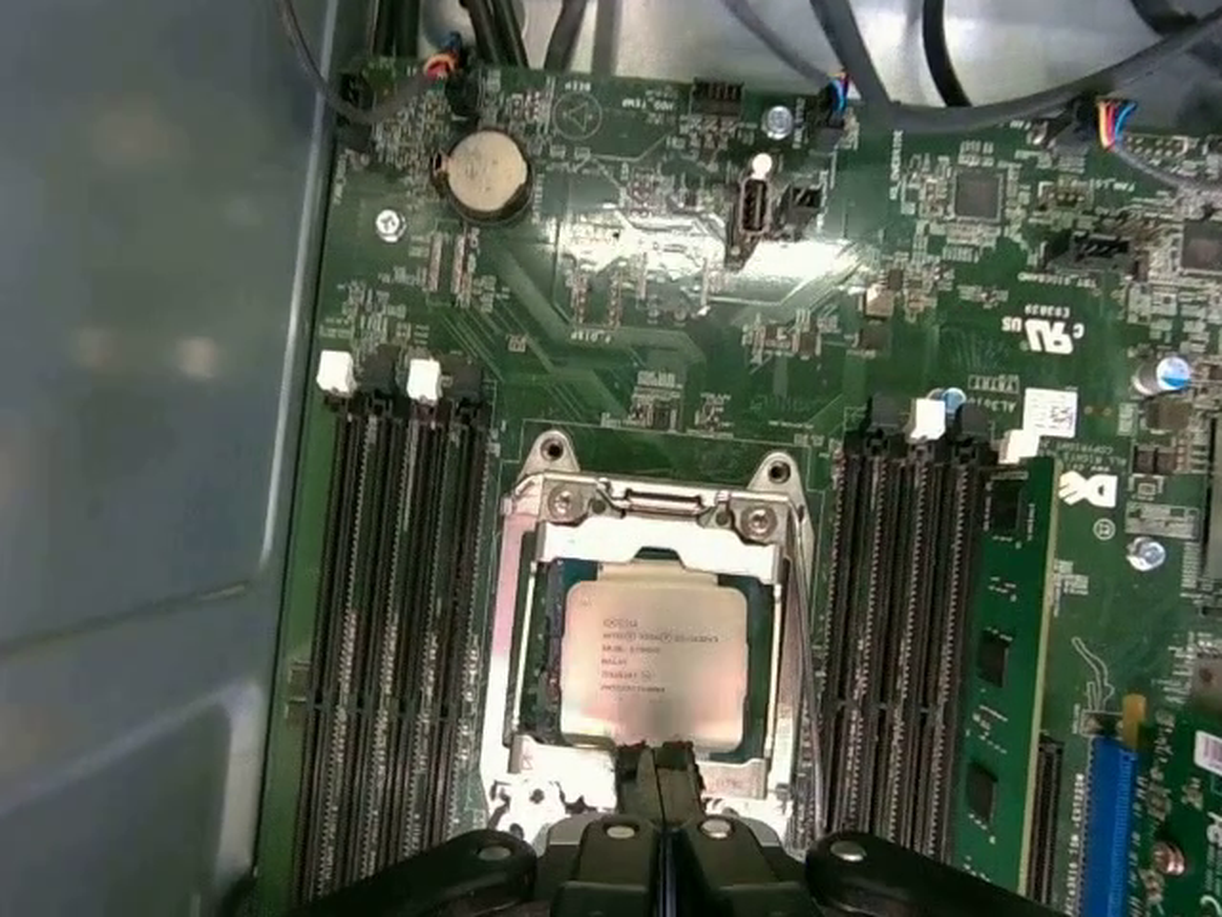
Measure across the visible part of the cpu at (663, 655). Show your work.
Real size ≈ 4.3 cm
Edges: (562, 648), (746, 661)
Apparent size = √((746 − 562)² + (661 − 648)²) = 184 px
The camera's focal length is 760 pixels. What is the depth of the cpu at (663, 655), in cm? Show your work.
Distance = focal length × real size / apparent size = 760 × 4.3 / 184 = 17.8 cm
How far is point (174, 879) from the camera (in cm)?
16.0
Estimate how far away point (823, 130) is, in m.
0.182
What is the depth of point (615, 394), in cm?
18.8
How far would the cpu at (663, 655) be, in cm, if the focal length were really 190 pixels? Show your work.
Distance = focal length × real size / apparent size = 190 × 4.3 / 184 = 4.4 cm
